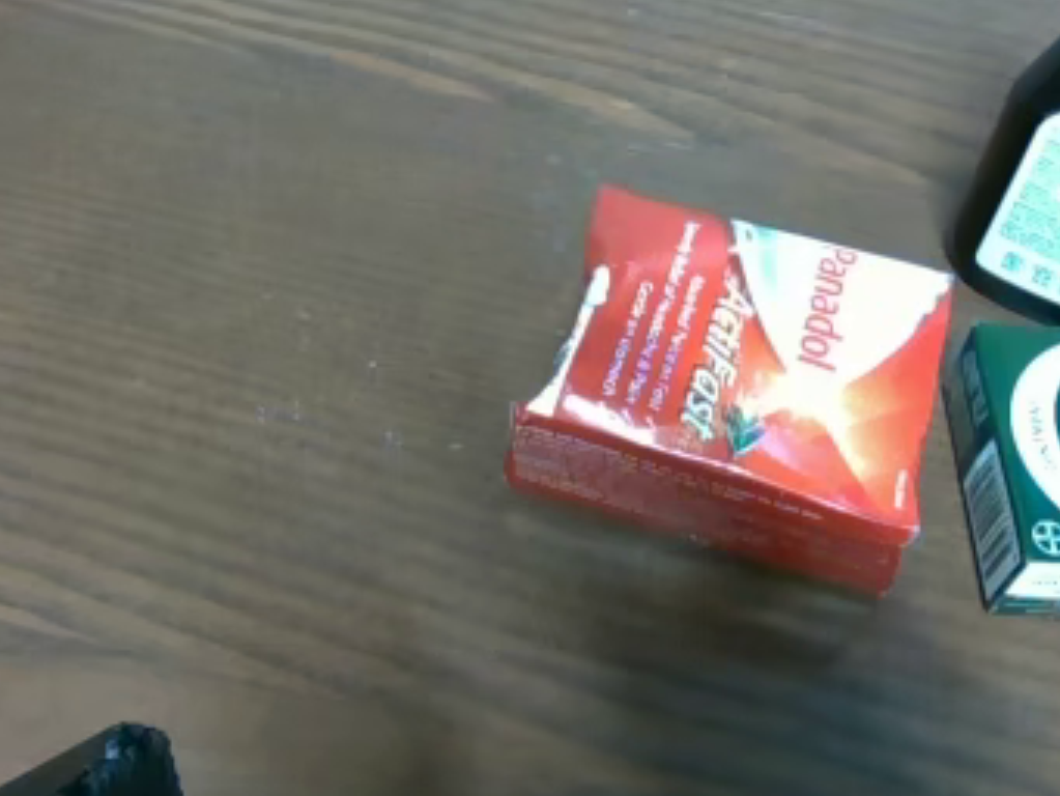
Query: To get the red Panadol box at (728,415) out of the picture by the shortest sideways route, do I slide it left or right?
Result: right
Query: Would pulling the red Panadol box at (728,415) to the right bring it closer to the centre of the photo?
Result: no
